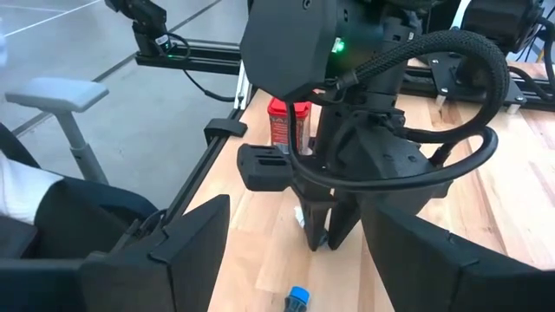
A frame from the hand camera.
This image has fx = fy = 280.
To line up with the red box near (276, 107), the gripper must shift left.
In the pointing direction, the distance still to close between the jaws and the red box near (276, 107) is 0.227 metres.
